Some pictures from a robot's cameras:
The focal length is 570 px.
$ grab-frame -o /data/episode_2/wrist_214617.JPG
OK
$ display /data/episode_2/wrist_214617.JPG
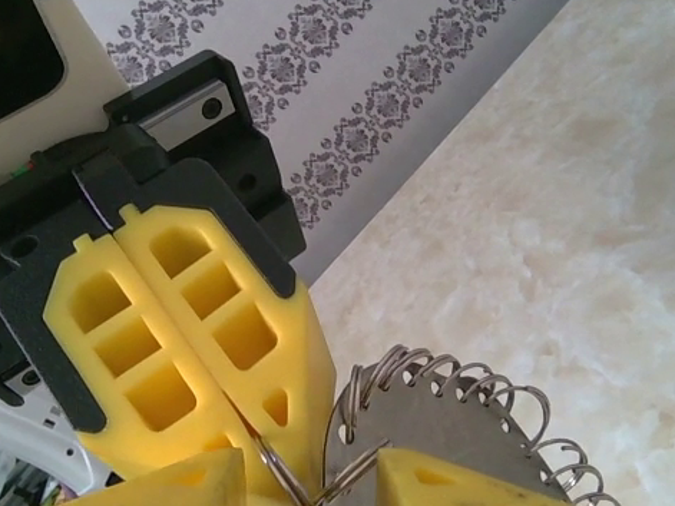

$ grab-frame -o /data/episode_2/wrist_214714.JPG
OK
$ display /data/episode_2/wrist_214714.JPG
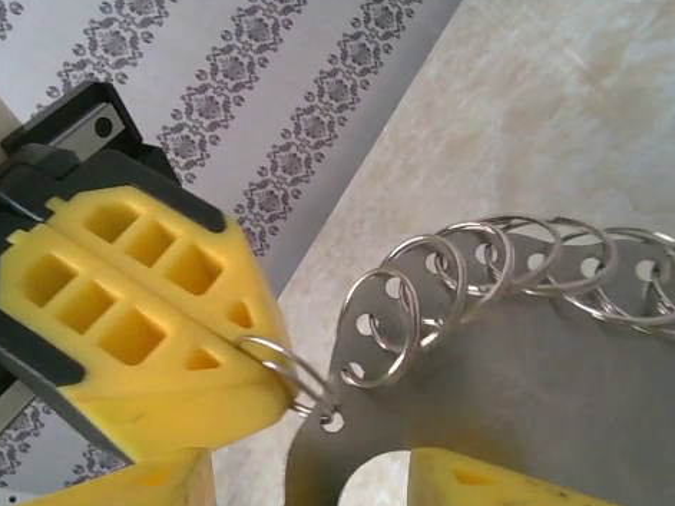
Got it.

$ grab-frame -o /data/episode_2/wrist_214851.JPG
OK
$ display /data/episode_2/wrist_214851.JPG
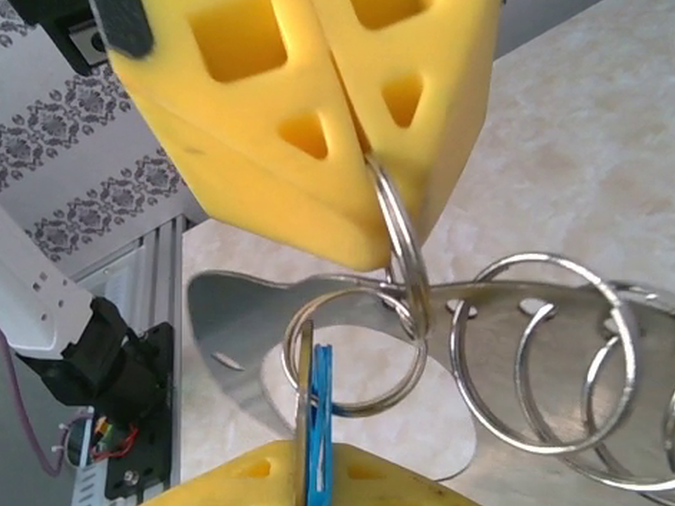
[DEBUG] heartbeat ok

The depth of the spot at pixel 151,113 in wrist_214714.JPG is 70 centimetres.
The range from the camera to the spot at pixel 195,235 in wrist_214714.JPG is 12 centimetres.
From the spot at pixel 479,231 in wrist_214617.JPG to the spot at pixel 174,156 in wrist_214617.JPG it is 43 centimetres.
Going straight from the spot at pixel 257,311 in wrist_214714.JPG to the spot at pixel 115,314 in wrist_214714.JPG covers 3 centimetres.
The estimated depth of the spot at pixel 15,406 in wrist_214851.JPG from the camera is 69 centimetres.
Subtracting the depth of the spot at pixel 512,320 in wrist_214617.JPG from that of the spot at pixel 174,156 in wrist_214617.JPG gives -29 centimetres.
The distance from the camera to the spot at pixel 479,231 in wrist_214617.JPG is 54 centimetres.
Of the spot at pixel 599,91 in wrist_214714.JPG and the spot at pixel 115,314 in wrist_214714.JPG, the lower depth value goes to the spot at pixel 115,314 in wrist_214714.JPG.
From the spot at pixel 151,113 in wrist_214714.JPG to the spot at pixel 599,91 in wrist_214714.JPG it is 52 centimetres.
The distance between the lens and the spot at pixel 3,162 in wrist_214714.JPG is 14 centimetres.
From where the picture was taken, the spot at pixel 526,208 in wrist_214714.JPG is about 41 centimetres away.
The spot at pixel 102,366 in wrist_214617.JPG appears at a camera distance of 10 centimetres.
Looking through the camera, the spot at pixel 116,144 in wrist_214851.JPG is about 73 centimetres away.
